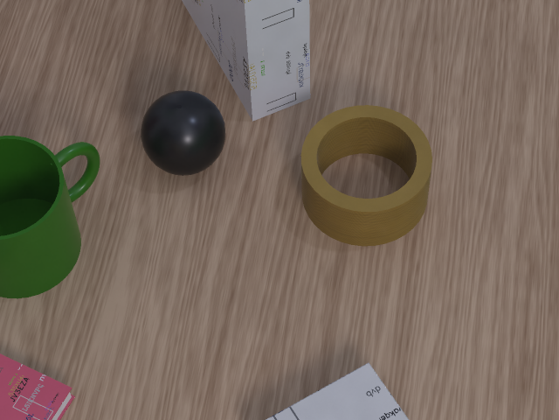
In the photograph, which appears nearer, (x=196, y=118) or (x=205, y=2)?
(x=196, y=118)

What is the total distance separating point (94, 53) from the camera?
3.672 ft

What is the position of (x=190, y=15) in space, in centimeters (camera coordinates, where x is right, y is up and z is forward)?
(-7.7, 16.9, 113.8)

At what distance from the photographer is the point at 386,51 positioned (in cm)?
111.2

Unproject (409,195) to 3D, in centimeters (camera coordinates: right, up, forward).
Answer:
(9.6, 1.1, 97.3)

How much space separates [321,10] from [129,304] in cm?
32.7

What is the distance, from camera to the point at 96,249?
101.1 centimetres

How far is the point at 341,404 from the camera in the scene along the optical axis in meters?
0.90

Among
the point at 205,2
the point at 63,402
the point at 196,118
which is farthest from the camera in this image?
the point at 205,2

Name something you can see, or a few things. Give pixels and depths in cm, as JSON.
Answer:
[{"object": "ball", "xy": [182, 132], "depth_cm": 99.5}]

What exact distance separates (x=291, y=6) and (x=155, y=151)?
15.2 centimetres

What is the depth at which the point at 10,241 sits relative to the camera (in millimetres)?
923

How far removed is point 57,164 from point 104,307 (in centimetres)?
11.4

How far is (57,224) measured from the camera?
3.104ft

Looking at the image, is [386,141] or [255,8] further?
[386,141]

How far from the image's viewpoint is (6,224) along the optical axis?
1.02m

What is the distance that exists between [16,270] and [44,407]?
104mm

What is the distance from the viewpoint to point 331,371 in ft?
3.11
